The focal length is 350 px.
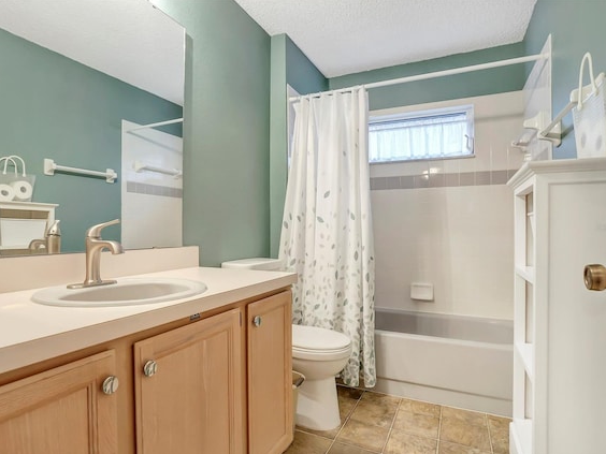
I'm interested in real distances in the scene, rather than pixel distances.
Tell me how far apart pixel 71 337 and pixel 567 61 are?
2.12m

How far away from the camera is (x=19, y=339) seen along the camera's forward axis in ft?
1.91

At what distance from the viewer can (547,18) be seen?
75.4 inches

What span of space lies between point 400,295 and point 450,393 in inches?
37.8

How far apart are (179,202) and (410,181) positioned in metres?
1.97

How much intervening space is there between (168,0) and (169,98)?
1.51 ft

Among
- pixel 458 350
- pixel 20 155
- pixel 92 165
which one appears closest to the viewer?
pixel 20 155

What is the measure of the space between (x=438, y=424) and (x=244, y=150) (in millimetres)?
1913

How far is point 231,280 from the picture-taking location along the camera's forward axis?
4.19ft

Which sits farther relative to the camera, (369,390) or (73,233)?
(369,390)

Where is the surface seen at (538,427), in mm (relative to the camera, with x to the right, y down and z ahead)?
(711, 608, 1078)

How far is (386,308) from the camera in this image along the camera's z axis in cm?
298

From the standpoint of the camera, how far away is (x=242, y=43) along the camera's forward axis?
2143 millimetres

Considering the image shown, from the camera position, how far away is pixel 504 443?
67.8 inches

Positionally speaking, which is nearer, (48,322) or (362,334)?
(48,322)

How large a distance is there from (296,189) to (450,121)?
1.45 metres

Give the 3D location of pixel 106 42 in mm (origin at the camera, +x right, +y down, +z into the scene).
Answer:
(-762, -717, 1319)

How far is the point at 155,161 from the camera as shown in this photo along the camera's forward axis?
5.05 ft

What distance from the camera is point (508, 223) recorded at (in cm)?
265

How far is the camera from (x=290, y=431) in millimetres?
1493

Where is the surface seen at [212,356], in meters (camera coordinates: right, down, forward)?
(-0.27, 0.38, 1.02)

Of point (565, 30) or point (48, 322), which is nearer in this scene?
point (48, 322)

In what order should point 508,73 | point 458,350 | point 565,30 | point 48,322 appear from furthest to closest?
1. point 508,73
2. point 458,350
3. point 565,30
4. point 48,322
